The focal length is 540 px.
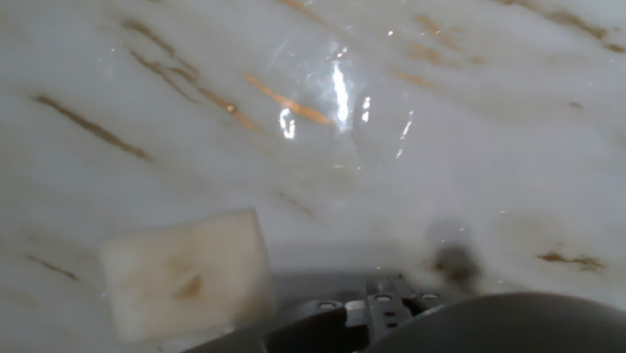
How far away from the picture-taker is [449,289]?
1.179 feet

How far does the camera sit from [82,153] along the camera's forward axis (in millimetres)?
356

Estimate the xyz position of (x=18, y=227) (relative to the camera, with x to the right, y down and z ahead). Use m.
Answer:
(-0.196, 0.034, 0.355)

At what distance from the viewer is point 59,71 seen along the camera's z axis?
1.168 ft

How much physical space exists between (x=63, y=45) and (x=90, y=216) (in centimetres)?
11.6

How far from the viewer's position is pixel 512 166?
360mm

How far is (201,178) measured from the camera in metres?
0.357

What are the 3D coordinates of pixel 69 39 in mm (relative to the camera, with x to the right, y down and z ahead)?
(-164, -92, 356)

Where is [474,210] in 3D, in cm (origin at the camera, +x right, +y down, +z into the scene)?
(10.7, 2.3, 36.0)

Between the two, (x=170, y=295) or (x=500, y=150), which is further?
(x=500, y=150)

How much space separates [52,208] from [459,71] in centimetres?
28.6

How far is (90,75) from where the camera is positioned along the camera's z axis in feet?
1.169

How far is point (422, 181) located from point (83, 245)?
0.752ft

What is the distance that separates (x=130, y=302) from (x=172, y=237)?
0.047 meters

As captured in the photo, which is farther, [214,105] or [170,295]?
[214,105]

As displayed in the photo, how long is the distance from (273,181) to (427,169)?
102 millimetres

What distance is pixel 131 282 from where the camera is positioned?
0.328 m

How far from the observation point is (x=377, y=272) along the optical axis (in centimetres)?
35.9

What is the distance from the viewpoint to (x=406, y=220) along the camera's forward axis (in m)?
0.359

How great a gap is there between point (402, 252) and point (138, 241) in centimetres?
16.9

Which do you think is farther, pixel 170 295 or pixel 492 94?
pixel 492 94
